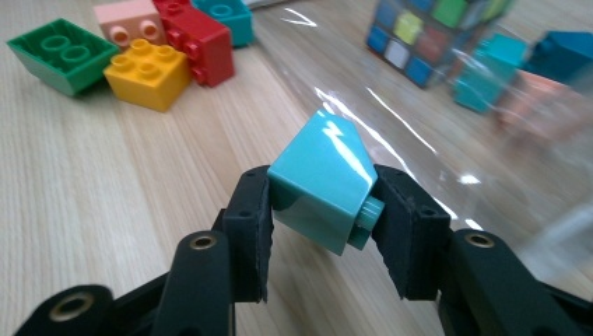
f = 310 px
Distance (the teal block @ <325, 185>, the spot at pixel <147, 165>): 10.8 cm
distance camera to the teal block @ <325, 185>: 7.7 cm
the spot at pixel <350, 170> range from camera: 7.9 cm
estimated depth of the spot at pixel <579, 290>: 12.6 cm
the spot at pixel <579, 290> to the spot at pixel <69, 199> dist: 22.2 cm
